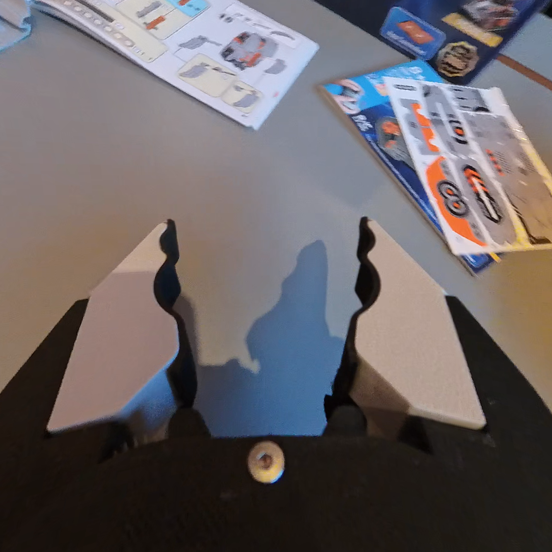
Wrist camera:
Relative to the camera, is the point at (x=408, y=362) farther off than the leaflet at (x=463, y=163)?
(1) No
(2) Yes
1
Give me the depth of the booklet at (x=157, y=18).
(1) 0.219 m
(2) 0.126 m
1
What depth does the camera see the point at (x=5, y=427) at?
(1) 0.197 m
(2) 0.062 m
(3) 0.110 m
2
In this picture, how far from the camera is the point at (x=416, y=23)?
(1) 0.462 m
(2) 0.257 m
2
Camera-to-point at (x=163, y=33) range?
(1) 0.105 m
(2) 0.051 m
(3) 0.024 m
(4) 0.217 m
4
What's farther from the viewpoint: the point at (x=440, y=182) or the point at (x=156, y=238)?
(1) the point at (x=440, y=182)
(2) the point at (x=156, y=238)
1
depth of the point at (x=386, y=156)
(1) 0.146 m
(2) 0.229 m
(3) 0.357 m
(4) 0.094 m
2
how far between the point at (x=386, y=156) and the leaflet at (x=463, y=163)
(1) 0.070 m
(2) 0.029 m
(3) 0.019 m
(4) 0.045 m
1
